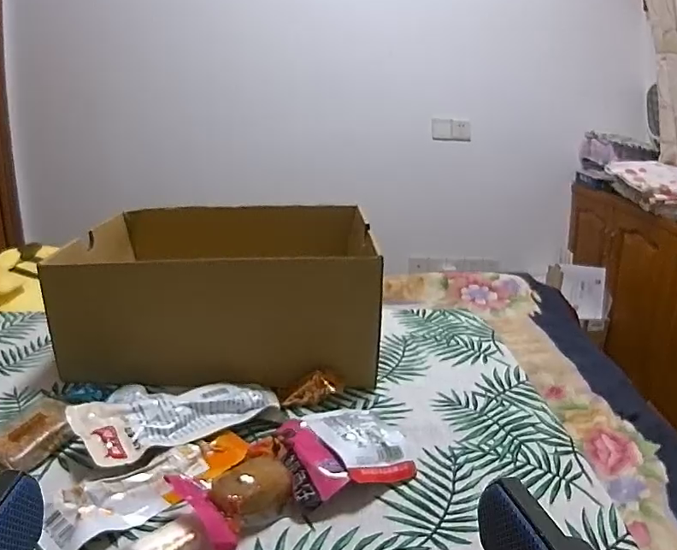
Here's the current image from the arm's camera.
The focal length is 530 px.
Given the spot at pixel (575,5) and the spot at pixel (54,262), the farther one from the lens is the spot at pixel (575,5).
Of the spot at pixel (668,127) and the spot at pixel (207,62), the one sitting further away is the spot at pixel (207,62).
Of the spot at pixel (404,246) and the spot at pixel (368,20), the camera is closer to the spot at pixel (368,20).
